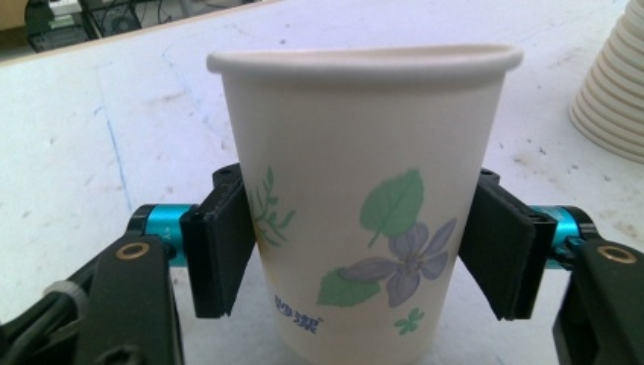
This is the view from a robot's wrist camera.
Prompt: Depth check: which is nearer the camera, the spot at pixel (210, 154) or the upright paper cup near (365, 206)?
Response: the upright paper cup near (365, 206)

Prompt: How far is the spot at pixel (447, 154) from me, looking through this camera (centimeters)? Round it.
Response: 6 cm

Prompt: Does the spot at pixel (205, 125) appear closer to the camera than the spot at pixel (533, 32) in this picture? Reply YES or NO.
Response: YES

